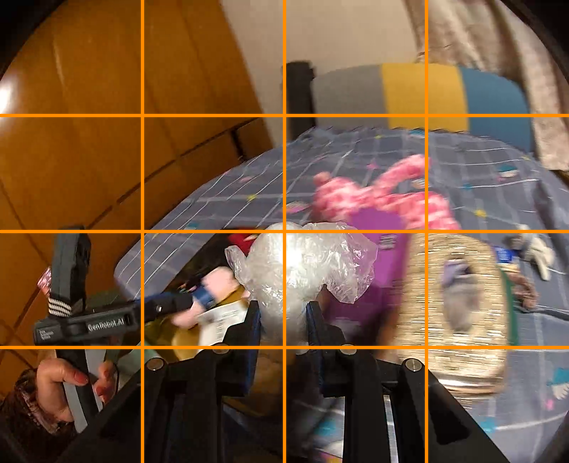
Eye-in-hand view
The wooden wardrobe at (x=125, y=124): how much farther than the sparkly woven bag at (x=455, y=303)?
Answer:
~51.3 centimeters
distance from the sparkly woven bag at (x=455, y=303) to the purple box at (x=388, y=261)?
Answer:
~7.1 centimeters
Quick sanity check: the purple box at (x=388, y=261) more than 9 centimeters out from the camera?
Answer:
Yes
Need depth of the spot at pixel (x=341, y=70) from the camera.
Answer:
~79.0 centimeters
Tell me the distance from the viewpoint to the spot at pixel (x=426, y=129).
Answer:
~67.9 centimeters
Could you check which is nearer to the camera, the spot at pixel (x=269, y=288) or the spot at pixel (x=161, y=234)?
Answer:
The spot at pixel (x=269, y=288)
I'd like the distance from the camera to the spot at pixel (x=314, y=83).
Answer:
~88.4 centimeters
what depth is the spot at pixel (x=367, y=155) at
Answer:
~63.9 centimeters
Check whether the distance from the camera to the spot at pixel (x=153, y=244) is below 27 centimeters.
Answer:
No
